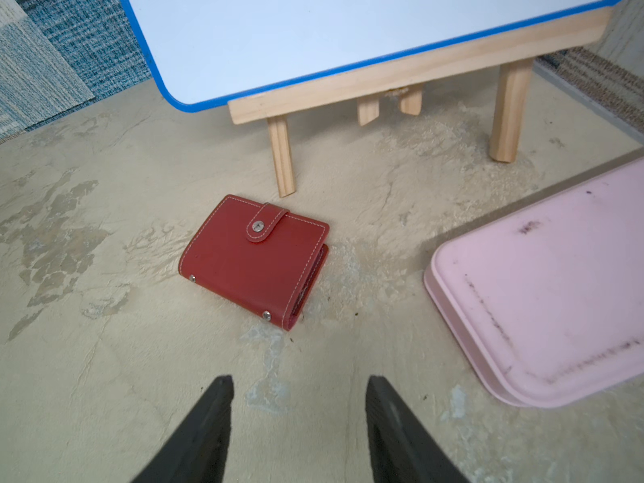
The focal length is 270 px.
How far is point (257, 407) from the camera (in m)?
0.18
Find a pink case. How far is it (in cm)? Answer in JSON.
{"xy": [559, 290], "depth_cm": 14.4}
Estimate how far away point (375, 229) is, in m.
0.22
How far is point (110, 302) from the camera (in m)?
0.24
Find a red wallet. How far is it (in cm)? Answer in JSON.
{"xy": [256, 252], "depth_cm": 21.2}
